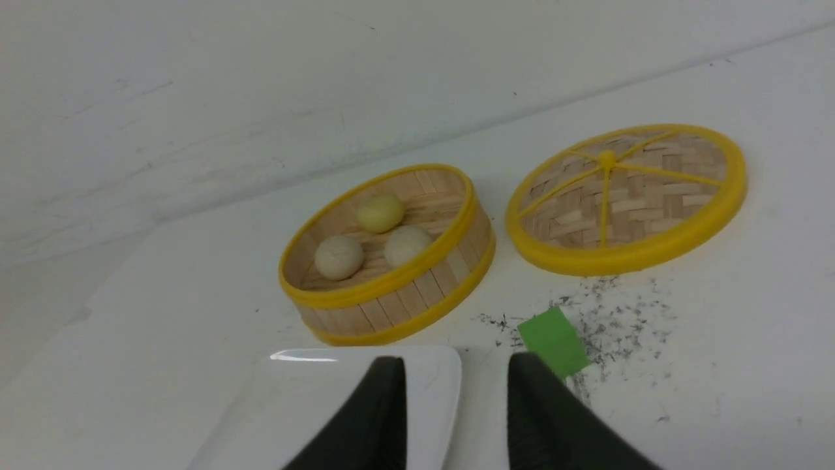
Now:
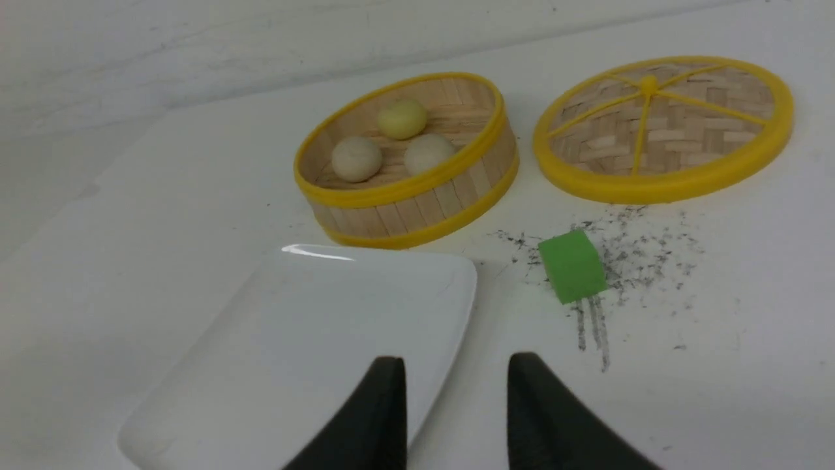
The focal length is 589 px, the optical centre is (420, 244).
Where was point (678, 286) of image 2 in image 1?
[656, 355]
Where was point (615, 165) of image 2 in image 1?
[583, 239]
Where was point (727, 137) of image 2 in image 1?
[685, 201]
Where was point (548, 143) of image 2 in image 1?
[519, 223]
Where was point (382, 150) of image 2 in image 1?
[363, 245]
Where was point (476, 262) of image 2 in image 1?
[460, 350]
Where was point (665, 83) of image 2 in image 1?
[620, 156]
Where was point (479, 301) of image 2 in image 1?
[468, 388]
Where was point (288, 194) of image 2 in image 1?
[276, 296]
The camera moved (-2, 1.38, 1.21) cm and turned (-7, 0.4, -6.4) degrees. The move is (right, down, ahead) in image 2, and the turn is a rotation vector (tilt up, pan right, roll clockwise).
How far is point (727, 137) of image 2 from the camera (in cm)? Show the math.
Same point in image 1: (685, 201)
Lens distortion: small
With the camera's turn undone = (685, 201) rotated by (7, -0.4, 6.4) degrees = (691, 158)
Shift in x = 691 - 727 = -36 px
Pixels from centre = 691 - 420 = 271 px
Depth = (focal length * move right - pixels from centre * move ahead) / shift = (589 * (-2) - 271 * 1.21) / (-36) = (-1178 - 327.91) / (-36) = -1505.91 / (-36) = 41.8 cm
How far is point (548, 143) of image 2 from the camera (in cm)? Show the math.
Same point in image 1: (519, 223)
Lens distortion: small
With the camera's turn undone = (519, 223) rotated by (7, -0.4, 6.4) degrees = (522, 162)
Shift in x = 522 - 548 = -26 px
Pixels from centre = 522 - 420 = 102 px
Depth = (focal length * move right - pixels from centre * move ahead) / shift = (589 * (-2) - 102 * 1.21) / (-26) = (-1178 - 123.42) / (-26) = -1301.42 / (-26) = 50.1 cm
